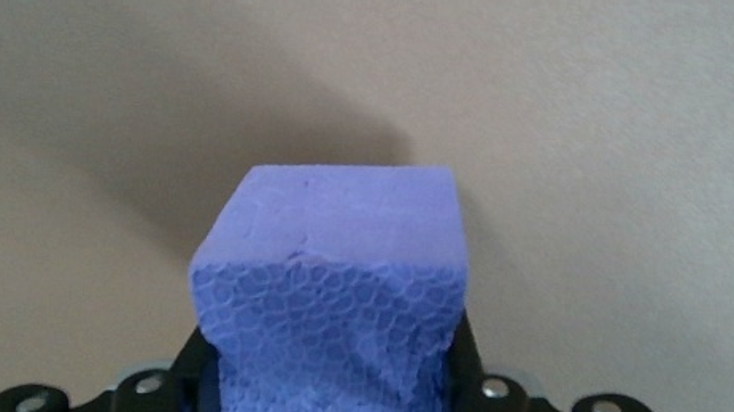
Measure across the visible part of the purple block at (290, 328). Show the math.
Physical size ≈ 5.4 cm
Endpoints: (201, 327), (454, 331)
Size in pixels = √((454 - 201)² + (331 - 327)²) = 253 px
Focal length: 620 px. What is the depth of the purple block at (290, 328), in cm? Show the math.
Depth = focal length · physical size / size in pixels = 620 · 5.4 / 253 = 13.2 cm
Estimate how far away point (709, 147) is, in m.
0.20
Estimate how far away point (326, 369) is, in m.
0.13
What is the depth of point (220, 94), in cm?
20.0
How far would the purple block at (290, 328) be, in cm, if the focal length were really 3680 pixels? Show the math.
Depth = focal length · physical size / size in pixels = 3680 · 5.4 / 253 = 78.5 cm
